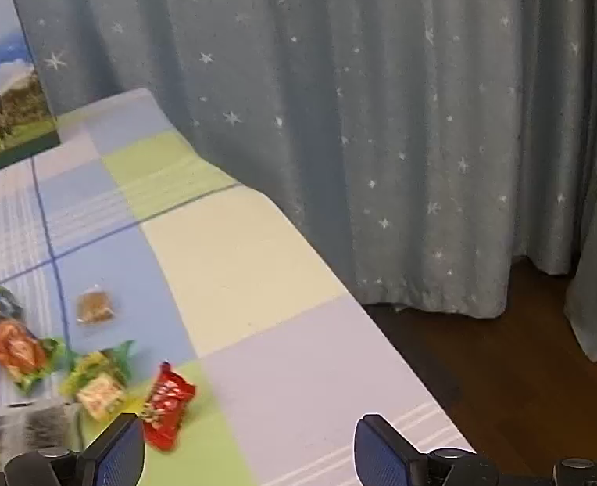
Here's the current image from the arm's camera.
1. Depth to the spot at pixel x=525, y=372, please.
126.6 cm
2. Camera distance of the spot at pixel x=527, y=162?
128.9 cm
3. What is the depth value of the spot at pixel x=555, y=132?
124.9 cm
4. how far is the spot at pixel x=366, y=92 from the spot at pixel x=525, y=372 in real life
71.9 cm
5. Tell me the distance between the spot at pixel x=113, y=240 and the spot at pixel x=338, y=114.
76.2 cm
6. depth of the spot at pixel x=366, y=92
113.3 cm
7. Report the depth value at the spot at pixel x=77, y=235.
46.6 cm
